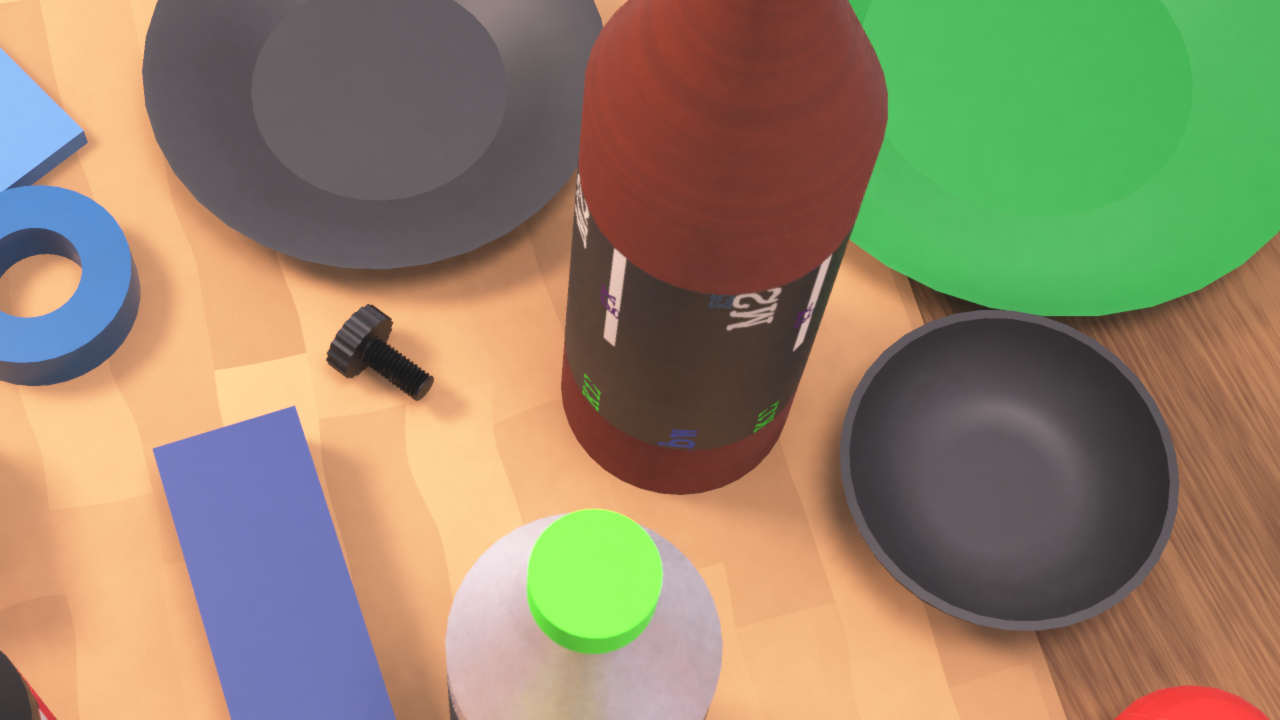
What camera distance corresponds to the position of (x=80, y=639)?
25.12 inches

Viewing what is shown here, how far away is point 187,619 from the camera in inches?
25.30

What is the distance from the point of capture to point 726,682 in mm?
646

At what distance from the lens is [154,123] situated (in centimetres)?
68.8

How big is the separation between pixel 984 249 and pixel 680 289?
198mm

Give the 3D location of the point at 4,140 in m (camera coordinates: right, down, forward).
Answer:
(-0.213, -0.074, 0.696)

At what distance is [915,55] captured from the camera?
2.422 ft

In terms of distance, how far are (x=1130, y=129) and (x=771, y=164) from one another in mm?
285

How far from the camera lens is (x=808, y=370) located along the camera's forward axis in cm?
69.0

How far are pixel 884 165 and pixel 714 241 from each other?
0.223 meters

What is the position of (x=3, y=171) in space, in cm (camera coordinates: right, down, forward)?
(-21.2, -6.3, 69.1)

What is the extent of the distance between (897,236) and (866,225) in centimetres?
1.1

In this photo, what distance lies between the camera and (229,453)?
0.636 meters

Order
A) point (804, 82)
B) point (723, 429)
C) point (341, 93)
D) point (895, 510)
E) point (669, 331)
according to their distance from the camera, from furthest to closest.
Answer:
point (341, 93)
point (895, 510)
point (723, 429)
point (669, 331)
point (804, 82)

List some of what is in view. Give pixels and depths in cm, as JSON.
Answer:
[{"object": "plate", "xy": [370, 118], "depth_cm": 71.3}]

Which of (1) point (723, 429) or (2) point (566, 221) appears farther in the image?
(2) point (566, 221)

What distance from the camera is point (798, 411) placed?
2.245 feet

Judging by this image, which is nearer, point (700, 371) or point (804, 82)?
point (804, 82)
